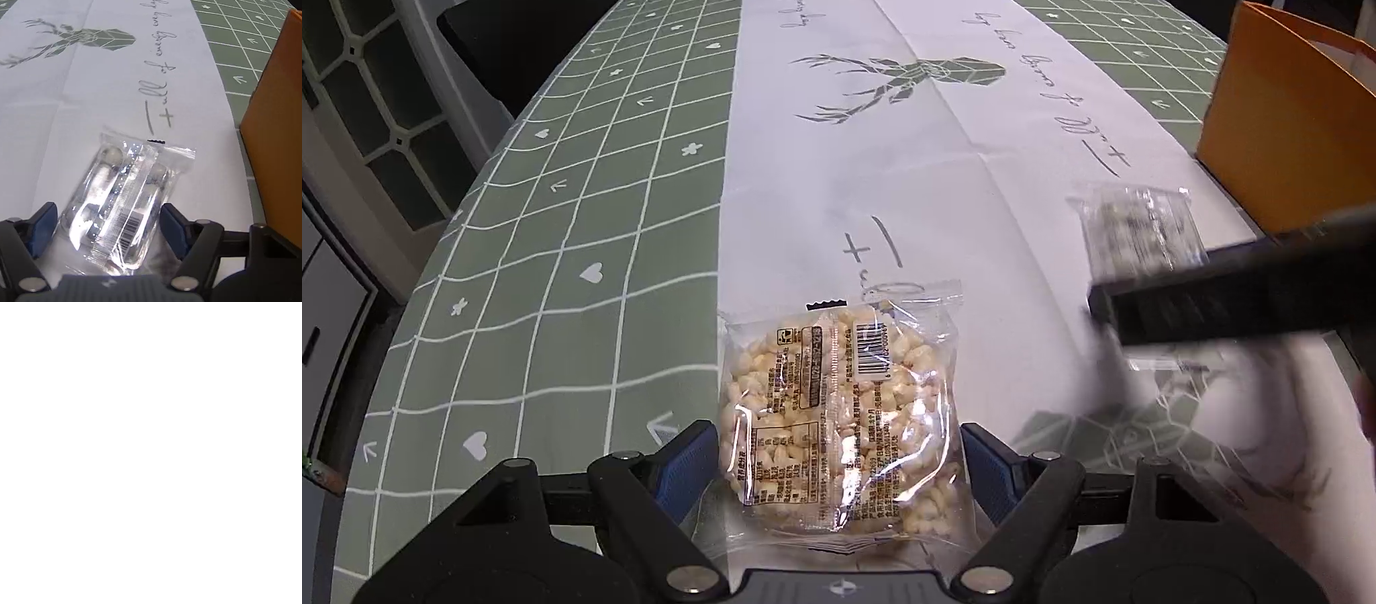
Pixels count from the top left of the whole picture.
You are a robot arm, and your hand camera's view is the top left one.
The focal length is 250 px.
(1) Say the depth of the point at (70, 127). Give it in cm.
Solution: approximately 19.9 cm
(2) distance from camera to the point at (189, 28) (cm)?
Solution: approximately 31.6 cm
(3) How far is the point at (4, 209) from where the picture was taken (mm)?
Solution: approximately 153 mm
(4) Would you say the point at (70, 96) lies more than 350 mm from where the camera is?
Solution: no
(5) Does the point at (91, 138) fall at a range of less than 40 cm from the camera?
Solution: yes
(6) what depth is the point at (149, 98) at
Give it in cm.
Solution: approximately 22.8 cm
